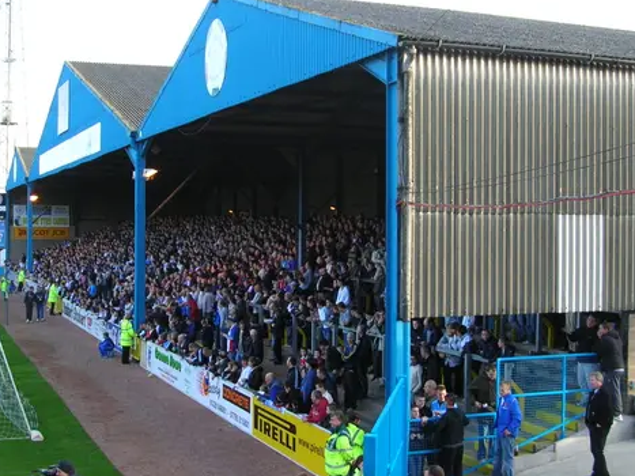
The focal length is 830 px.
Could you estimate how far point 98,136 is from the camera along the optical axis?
30.5m

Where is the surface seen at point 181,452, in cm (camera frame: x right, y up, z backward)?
(-253, -398, -1548)

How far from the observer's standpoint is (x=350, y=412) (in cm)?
1177

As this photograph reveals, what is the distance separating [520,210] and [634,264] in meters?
2.47

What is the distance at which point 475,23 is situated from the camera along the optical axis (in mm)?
17183

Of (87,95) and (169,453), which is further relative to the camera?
(87,95)

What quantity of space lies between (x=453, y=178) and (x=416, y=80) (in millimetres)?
1542

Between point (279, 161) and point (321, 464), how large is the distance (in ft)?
78.9

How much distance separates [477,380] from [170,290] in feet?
54.8

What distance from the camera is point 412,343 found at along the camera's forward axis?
16443mm

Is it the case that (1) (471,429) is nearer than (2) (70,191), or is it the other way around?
(1) (471,429)

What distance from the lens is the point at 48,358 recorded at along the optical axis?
2609 centimetres

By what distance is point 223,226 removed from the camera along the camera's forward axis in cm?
3621

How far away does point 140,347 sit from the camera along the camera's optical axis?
24.8 meters

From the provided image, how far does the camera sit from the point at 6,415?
18054mm

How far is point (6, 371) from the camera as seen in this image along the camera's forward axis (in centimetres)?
2317

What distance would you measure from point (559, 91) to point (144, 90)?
22.9 meters

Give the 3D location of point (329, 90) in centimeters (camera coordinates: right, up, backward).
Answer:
(28, 340, -1920)

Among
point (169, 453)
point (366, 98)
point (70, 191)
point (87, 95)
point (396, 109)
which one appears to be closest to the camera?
point (396, 109)

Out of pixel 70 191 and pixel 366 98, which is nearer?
pixel 366 98

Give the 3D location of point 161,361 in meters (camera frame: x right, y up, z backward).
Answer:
(-4.26, -3.35, -22.58)

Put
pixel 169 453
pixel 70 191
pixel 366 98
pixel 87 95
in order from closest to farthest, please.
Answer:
pixel 169 453, pixel 366 98, pixel 87 95, pixel 70 191

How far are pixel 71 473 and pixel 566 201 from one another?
8369 mm
